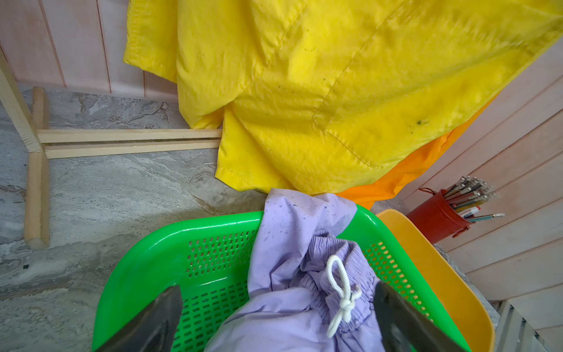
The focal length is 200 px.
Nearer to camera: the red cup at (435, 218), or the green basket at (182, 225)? the green basket
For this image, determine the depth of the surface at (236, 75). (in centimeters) 26.3 centimeters
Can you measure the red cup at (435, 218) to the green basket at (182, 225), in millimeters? 560 millimeters
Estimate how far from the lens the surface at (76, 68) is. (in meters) 0.366 meters
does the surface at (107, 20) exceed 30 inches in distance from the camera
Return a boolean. false
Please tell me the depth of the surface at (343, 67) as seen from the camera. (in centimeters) 22.0 centimeters
